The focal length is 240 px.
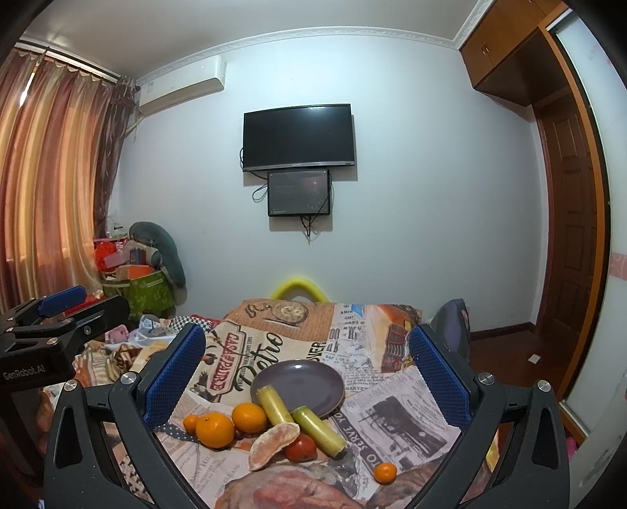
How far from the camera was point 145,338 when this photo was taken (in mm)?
726

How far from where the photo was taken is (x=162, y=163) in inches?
64.18

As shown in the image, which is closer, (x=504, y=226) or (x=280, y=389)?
(x=280, y=389)

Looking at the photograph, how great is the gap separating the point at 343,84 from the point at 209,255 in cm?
158.9

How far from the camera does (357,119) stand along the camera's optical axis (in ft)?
4.67

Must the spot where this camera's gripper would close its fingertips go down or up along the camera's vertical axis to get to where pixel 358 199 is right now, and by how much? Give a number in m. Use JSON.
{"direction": "up", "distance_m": 0.427}

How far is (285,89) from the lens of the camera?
4.724ft

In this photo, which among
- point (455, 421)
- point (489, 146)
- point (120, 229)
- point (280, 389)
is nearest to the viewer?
point (455, 421)

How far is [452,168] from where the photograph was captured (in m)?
1.39

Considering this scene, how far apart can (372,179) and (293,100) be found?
2.627ft

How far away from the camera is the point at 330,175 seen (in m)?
1.47

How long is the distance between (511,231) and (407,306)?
1.38 m

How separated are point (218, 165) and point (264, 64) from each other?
91.6cm

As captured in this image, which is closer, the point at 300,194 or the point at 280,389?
the point at 280,389

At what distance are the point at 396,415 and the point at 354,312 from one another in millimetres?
464

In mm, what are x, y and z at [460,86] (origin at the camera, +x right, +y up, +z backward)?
(1218, 1368, -1251)

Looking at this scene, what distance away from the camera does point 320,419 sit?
0.38 m

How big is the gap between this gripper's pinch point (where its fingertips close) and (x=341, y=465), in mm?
318

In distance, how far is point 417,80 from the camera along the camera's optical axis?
130.3cm

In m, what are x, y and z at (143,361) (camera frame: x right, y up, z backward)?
(-0.408, -0.257, -0.468)

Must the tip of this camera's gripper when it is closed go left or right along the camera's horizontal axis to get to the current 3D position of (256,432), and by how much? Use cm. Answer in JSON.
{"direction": "left", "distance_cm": 8.7}

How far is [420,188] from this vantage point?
1.45m

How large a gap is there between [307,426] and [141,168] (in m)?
2.24

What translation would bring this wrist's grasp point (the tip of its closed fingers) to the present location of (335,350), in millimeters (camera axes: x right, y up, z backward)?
(80, -219, -518)

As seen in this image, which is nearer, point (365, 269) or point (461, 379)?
point (461, 379)

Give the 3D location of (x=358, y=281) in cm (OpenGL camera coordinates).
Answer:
(35.0, -14.8, -158.8)

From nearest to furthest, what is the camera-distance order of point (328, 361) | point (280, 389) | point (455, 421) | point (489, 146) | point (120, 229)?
point (455, 421) → point (280, 389) → point (328, 361) → point (489, 146) → point (120, 229)
